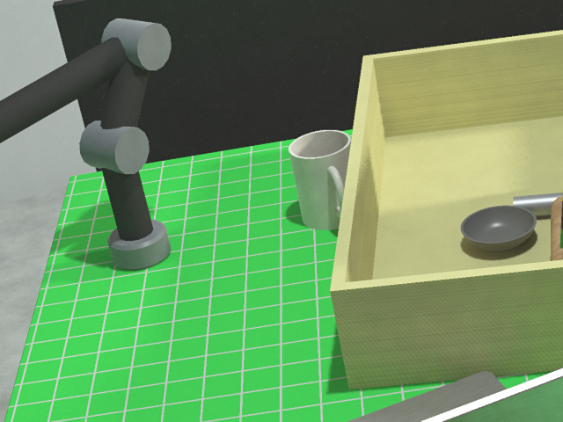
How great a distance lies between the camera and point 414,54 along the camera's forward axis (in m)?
2.051

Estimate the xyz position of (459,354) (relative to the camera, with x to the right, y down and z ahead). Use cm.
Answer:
(18.0, 14.6, 157.2)

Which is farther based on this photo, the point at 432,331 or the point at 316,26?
the point at 316,26

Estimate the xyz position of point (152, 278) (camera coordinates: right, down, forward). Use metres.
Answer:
(-0.157, 0.082, 1.891)

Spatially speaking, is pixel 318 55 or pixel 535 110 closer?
pixel 535 110

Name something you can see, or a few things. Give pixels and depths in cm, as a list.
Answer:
- bowl [499, 227]: 183.0 cm

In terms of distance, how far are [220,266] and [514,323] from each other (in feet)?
1.503

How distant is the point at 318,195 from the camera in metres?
1.897

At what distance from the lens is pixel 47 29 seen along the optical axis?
159.81 inches

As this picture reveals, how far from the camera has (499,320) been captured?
154.8 cm

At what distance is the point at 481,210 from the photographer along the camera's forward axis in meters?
1.834

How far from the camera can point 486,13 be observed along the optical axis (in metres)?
2.321

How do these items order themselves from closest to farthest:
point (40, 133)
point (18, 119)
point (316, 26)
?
point (18, 119)
point (316, 26)
point (40, 133)

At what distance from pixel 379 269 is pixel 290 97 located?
2.087 feet

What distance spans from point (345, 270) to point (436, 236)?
29.4 cm

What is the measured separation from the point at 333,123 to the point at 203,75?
0.707 ft

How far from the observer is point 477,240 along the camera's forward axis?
5.821 feet

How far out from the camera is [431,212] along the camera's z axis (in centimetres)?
190.3
